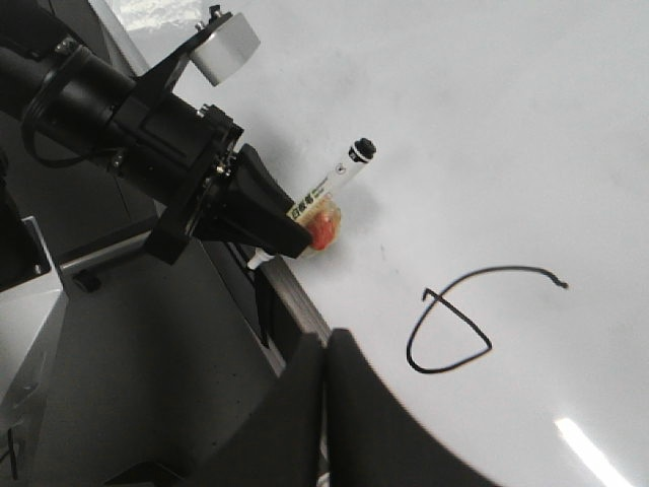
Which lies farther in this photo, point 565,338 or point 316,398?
point 565,338

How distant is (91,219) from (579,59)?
1167mm

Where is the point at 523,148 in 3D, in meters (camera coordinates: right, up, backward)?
(0.126, 0.054, -0.323)

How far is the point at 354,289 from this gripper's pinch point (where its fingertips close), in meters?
0.253

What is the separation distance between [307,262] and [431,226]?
104 mm

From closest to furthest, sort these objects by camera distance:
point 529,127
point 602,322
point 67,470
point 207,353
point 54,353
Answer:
point 602,322, point 529,127, point 54,353, point 67,470, point 207,353

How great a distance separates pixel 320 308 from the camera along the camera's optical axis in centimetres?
38.1

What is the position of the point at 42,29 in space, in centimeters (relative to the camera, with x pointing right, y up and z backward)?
(-15.2, 10.7, -26.5)

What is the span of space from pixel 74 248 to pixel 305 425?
4.402 ft

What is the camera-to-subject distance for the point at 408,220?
357mm

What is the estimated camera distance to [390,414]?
0.077 metres

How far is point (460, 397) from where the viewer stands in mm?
318

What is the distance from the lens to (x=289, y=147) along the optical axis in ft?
1.404

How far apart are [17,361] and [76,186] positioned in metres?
0.747

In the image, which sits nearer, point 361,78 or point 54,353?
point 361,78

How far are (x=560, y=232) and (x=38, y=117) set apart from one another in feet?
0.994

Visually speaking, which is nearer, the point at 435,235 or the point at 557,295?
the point at 557,295

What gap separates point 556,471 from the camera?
11.18 inches

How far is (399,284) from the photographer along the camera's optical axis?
35.2 centimetres

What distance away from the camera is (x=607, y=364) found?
0.918 feet

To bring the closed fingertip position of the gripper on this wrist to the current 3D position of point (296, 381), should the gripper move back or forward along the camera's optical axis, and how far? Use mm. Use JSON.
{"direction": "back", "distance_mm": 30}

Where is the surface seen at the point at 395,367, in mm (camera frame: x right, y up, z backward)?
(46, -93, -343)

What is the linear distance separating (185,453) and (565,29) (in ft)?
3.603

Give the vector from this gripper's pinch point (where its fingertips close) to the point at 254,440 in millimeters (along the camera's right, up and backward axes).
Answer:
(-11, 3, 47)

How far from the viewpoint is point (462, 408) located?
316 millimetres

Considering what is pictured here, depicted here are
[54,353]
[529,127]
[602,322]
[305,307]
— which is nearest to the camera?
[602,322]

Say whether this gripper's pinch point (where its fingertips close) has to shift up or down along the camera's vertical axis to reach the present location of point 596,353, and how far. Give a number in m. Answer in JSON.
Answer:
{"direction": "down", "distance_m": 0.037}
